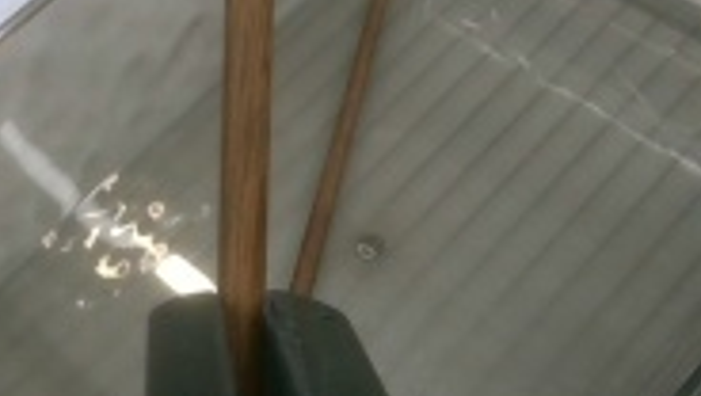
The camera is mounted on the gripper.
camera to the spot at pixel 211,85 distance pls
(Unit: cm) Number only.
27
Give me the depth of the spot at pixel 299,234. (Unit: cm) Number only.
24
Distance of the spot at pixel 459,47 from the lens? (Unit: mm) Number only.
276
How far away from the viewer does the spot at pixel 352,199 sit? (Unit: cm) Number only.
25
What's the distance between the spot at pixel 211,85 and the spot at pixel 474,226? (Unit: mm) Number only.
92
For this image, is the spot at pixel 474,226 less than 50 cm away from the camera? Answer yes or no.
yes
